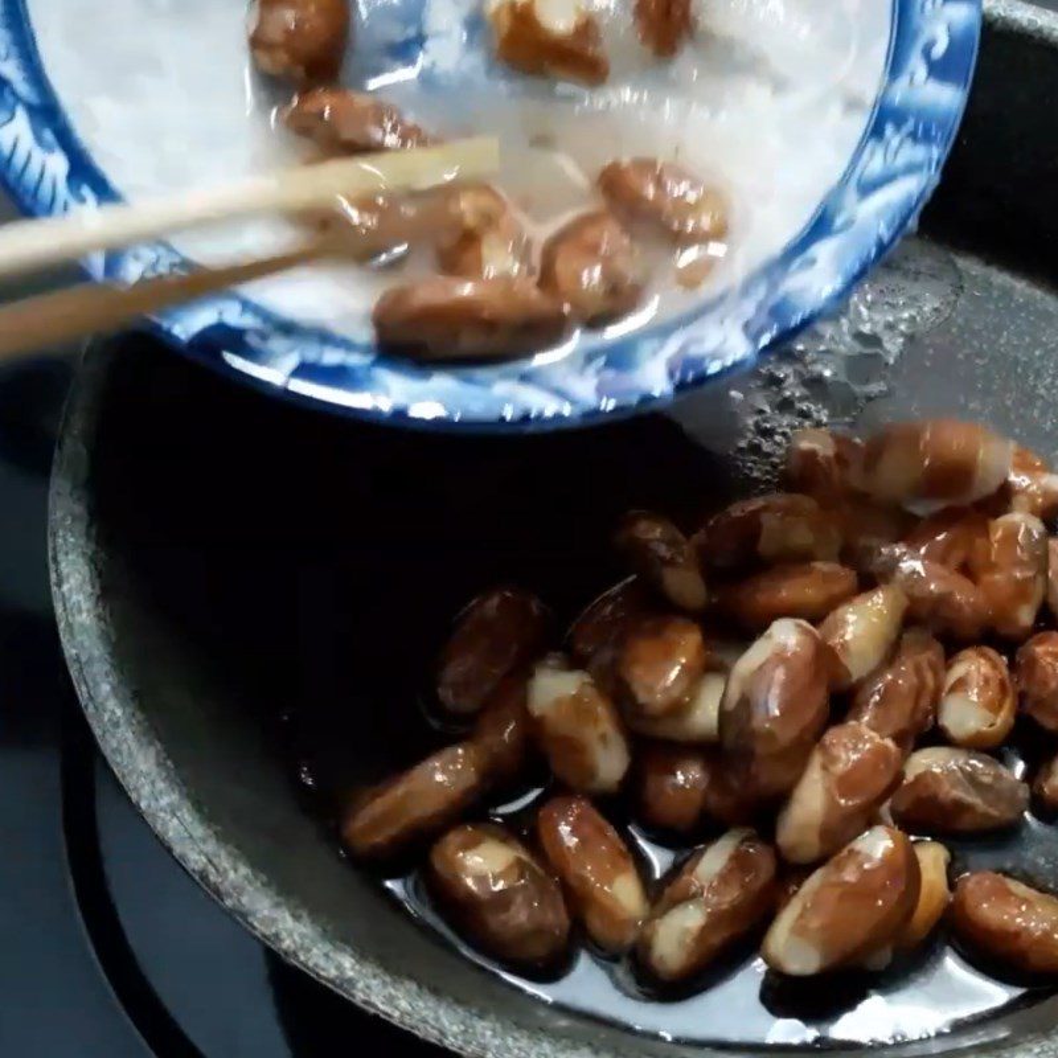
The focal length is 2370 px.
Question: Any idea how far pixel x=33, y=95 is from pixel x=951, y=482? [inches] A rough figure will do.
Answer: approx. 5 inches

Question: Is the glazed brown nut at x=468, y=318 more distant from the camera than 7 inches?
Answer: yep

Question: i need the depth for pixel x=99, y=388
[inches] A rough figure will do.
Answer: approx. 12 inches

